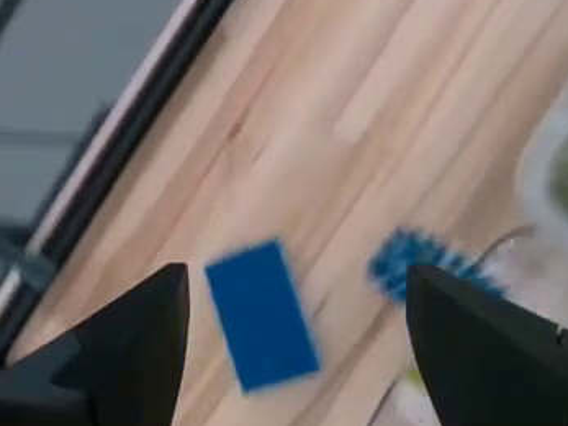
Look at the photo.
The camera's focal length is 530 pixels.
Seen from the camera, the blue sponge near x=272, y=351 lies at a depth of 40 cm.
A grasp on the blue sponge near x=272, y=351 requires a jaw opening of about 6 cm.
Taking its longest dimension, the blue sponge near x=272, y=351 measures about 10 cm.
